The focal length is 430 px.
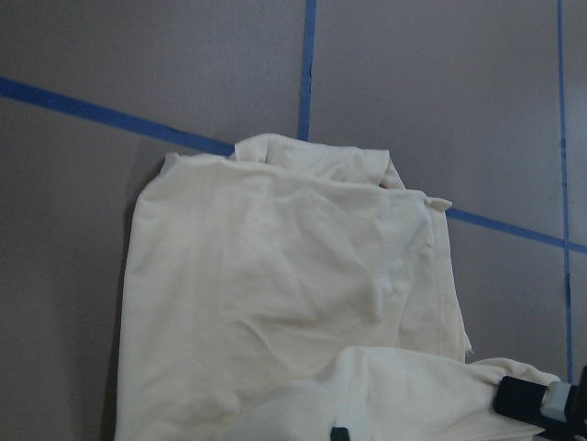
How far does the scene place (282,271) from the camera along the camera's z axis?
0.298 meters

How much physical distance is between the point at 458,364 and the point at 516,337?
20.5 cm

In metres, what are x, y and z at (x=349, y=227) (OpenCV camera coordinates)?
(0.043, 0.003, 0.331)

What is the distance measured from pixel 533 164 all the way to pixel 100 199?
0.472 meters

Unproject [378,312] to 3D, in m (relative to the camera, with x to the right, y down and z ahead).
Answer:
(0.068, 0.072, 0.342)

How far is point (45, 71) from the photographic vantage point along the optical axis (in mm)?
239

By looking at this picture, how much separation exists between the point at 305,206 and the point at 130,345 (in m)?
0.149

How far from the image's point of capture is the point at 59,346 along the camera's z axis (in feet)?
0.741

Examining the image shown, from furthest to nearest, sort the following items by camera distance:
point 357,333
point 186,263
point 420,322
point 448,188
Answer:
point 448,188 > point 420,322 > point 357,333 > point 186,263

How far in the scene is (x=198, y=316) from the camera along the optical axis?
0.260 meters

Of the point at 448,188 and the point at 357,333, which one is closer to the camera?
the point at 357,333

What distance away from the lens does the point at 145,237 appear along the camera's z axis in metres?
0.251

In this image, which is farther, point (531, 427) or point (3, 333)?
point (531, 427)

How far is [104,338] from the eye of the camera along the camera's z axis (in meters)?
0.237

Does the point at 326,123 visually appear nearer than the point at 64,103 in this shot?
No

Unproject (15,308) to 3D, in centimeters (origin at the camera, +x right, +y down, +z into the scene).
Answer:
(-14.3, 4.4, 21.8)

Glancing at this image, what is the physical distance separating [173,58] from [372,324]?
0.242 meters

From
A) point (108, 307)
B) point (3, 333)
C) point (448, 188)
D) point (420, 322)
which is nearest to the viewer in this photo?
point (3, 333)

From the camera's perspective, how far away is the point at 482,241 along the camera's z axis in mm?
432

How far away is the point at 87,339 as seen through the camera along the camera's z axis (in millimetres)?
233

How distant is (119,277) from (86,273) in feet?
0.058

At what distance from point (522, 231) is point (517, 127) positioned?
0.121 metres

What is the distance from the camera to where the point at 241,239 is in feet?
0.928
